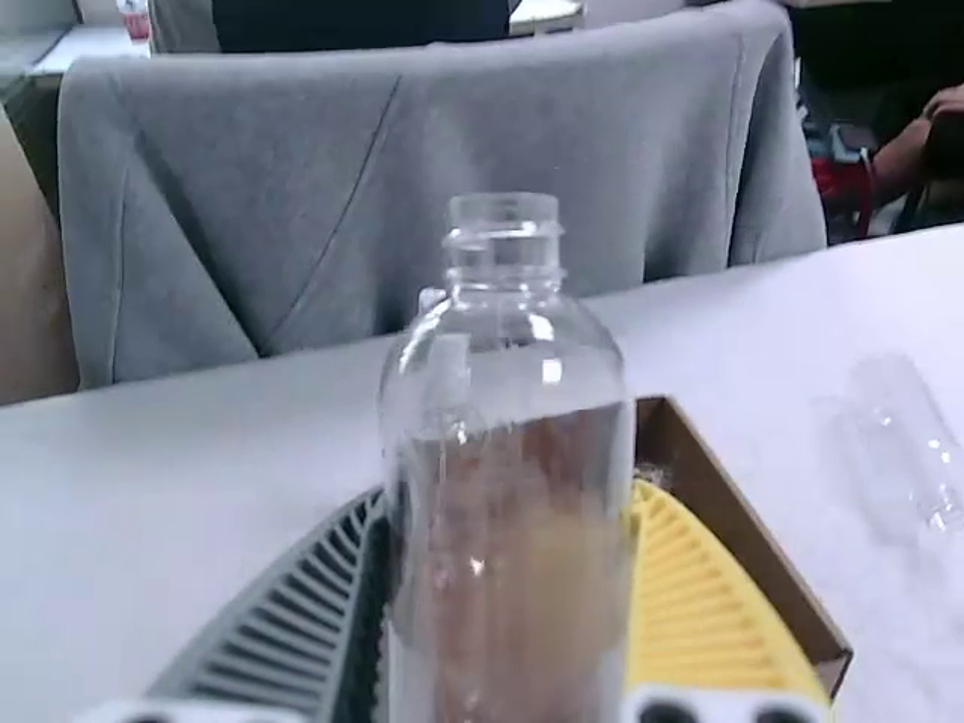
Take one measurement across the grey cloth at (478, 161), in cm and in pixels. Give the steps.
Real size ≈ 49.9 cm
Edge pixels: (63, 229), (795, 111)
Apparent size = √((795 − 63)² + (229 − 111)²) = 741 px
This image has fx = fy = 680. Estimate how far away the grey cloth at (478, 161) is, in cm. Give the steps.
Depth = focal length × real size ÷ apparent size = 680 × 49.9 ÷ 741 = 45.8 cm
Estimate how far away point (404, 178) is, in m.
0.450
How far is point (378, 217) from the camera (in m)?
0.466
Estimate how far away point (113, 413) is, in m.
0.456
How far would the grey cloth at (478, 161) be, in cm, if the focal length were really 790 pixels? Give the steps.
Depth = focal length × real size ÷ apparent size = 790 × 49.9 ÷ 741 = 53.2 cm
